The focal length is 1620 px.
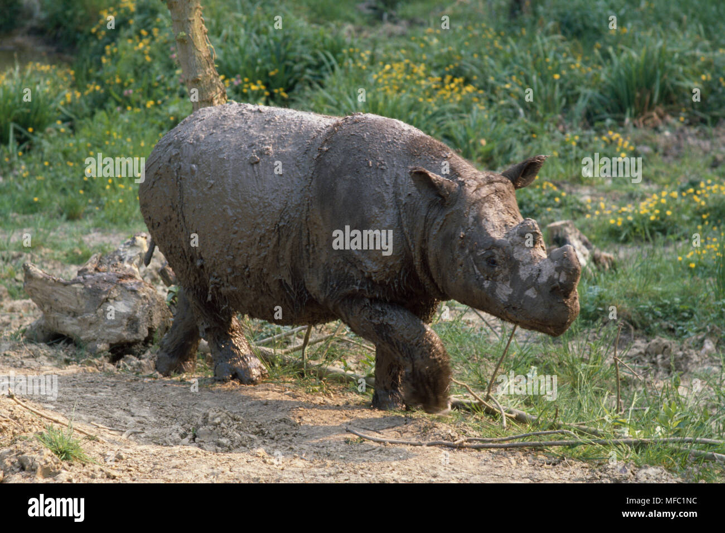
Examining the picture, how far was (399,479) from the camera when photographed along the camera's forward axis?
7859 millimetres

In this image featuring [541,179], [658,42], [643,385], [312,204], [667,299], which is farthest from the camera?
[658,42]

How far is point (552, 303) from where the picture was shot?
804 cm

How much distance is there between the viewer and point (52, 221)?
1822 centimetres

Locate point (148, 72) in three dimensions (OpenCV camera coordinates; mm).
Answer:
(-3030, -2735, 22953)

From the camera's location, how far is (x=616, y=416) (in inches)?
366

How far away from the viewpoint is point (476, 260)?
28.2ft

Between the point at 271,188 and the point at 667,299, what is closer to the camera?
the point at 271,188

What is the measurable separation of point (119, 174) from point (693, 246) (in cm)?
697

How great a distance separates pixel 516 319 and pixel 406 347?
1.01m

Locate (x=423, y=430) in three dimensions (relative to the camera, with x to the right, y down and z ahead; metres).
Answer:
(0.35, 0.93, 9.20)

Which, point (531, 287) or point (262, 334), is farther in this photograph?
point (262, 334)

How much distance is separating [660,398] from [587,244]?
209 inches

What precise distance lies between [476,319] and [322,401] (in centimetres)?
416

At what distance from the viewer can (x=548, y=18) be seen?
25.6 m

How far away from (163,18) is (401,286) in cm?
1568

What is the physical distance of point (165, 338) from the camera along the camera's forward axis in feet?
39.3

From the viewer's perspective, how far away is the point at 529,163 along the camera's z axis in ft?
30.2

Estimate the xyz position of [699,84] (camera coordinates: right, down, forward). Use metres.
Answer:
(4.51, -2.43, 21.72)

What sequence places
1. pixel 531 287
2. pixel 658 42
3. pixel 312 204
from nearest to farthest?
pixel 531 287
pixel 312 204
pixel 658 42

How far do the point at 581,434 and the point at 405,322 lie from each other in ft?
4.00

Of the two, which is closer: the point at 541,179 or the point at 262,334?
the point at 262,334

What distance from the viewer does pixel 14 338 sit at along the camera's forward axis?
12687 mm
